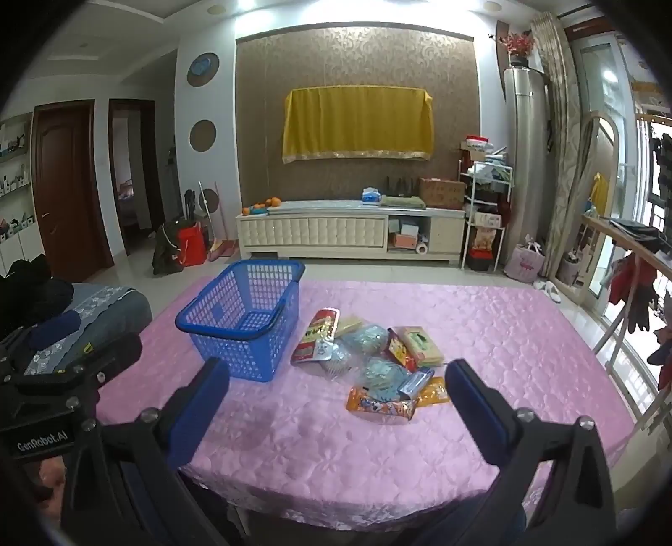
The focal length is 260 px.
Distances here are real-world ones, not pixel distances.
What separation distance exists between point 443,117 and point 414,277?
1330 mm

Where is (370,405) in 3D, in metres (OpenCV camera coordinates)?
(0.049, 0.177, 0.348)

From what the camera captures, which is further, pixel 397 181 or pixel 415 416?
pixel 397 181

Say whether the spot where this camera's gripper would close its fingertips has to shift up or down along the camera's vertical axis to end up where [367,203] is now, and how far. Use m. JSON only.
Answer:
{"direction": "up", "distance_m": 0.629}

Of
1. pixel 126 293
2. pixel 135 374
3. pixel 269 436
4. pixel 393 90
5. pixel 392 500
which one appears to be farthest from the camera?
pixel 393 90

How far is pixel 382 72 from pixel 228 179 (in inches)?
62.68

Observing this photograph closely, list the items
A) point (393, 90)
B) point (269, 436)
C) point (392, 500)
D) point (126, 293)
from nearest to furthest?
point (392, 500) → point (269, 436) → point (126, 293) → point (393, 90)

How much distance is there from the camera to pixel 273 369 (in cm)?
41.6

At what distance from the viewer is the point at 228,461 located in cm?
27.1

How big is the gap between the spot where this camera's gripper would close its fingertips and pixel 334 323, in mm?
383

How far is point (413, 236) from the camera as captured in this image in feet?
5.878

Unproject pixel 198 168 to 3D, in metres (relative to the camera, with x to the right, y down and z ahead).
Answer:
(-1.268, -1.075, 1.930)

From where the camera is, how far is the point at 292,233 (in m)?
1.848

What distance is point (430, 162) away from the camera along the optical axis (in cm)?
180.6

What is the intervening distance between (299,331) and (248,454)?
0.956ft

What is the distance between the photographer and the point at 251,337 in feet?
1.087

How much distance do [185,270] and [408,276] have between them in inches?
69.66

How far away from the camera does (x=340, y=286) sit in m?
0.706

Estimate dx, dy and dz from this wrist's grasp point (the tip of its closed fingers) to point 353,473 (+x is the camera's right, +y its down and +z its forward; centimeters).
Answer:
(2.1, 20.6, 13.8)

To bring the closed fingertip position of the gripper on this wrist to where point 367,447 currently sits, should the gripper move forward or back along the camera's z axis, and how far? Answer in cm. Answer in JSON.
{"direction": "forward", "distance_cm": 17.4}

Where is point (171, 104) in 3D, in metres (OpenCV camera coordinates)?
(-2.169, -2.382, 2.211)

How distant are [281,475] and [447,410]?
0.265 m

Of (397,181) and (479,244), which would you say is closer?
(479,244)

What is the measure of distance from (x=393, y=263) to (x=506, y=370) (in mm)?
1525

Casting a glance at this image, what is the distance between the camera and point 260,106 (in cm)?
169.7

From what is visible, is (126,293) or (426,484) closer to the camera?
(426,484)

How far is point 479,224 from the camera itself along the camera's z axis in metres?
1.609
